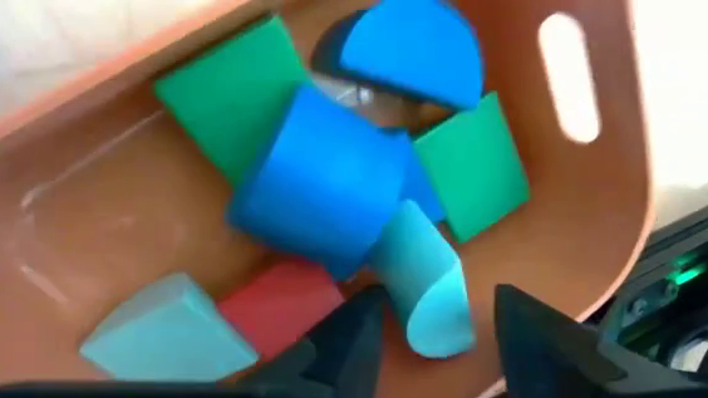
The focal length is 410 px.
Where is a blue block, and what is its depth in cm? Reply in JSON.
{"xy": [414, 261], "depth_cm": 9.7}
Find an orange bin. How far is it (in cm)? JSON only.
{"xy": [113, 193], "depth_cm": 10.8}
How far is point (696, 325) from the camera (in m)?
0.209
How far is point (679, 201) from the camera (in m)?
0.210
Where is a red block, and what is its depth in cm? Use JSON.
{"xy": [275, 308], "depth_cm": 11.2}
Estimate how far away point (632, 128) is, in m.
0.098
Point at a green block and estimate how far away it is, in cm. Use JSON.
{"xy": [227, 93], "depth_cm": 8.8}
